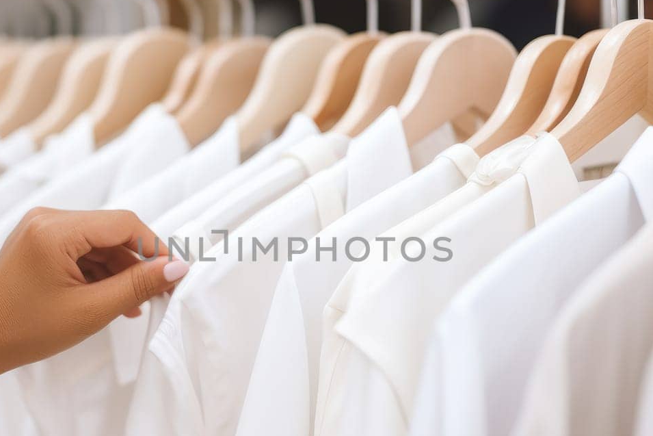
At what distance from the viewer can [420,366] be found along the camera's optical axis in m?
0.54

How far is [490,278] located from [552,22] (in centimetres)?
168

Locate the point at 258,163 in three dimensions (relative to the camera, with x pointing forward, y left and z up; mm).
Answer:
(767, 57, 45)

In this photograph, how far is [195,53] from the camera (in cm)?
99

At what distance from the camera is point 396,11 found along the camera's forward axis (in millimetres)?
2408

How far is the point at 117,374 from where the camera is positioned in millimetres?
716

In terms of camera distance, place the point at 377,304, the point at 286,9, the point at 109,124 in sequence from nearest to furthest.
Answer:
1. the point at 377,304
2. the point at 109,124
3. the point at 286,9

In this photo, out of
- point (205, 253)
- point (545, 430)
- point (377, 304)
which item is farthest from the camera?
point (205, 253)

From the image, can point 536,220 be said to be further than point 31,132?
No

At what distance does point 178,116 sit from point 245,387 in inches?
13.7

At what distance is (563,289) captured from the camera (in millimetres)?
526

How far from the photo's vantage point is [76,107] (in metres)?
1.04

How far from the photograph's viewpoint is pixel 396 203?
0.63m

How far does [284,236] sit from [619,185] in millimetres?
228

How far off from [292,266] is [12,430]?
353 millimetres

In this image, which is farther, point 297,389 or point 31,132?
point 31,132

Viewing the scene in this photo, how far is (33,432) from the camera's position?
2.42 ft

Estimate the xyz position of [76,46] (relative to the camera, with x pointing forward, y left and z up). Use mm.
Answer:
(1187, 322, 220)

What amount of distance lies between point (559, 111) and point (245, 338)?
0.28m

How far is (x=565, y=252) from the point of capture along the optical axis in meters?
0.52

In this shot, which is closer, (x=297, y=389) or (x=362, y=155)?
(x=297, y=389)

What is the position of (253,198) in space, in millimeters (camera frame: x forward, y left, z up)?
(707, 56, 15)

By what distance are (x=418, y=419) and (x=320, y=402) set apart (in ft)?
0.34
